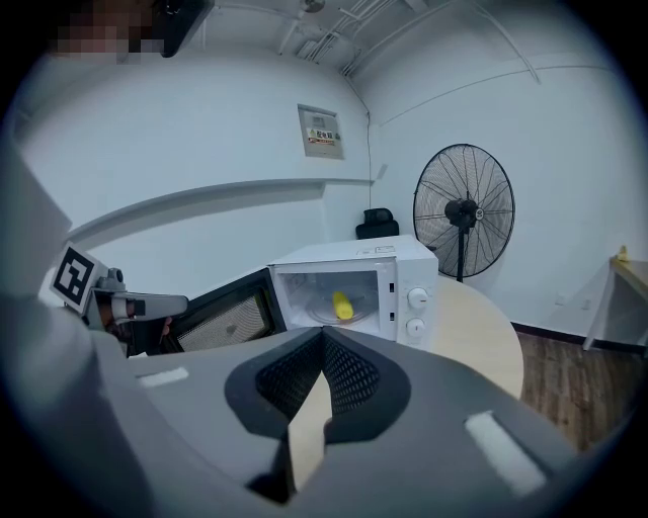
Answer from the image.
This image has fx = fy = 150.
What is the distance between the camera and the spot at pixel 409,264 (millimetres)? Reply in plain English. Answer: The spot at pixel 409,264 lies at roughly 270 mm from the camera.
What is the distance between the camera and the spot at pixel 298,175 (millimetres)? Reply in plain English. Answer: The spot at pixel 298,175 lies at roughly 1138 mm from the camera.
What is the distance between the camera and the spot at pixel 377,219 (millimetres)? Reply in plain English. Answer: The spot at pixel 377,219 lies at roughly 1497 mm from the camera.
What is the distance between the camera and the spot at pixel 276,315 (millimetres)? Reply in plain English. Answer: The spot at pixel 276,315 lies at roughly 435 mm from the camera.
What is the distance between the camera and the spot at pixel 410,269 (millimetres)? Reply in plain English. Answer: The spot at pixel 410,269 lies at roughly 272 mm from the camera.
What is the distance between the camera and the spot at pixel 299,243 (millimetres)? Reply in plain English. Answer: The spot at pixel 299,243 lies at roughly 1356 mm from the camera.
